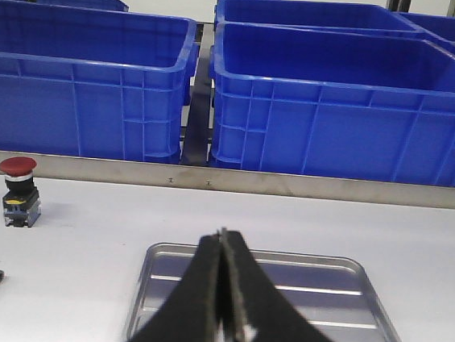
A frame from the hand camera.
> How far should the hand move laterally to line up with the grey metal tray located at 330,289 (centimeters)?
Right: 11.5 cm
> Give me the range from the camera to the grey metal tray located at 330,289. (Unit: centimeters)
41.1 cm
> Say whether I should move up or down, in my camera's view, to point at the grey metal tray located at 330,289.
Down
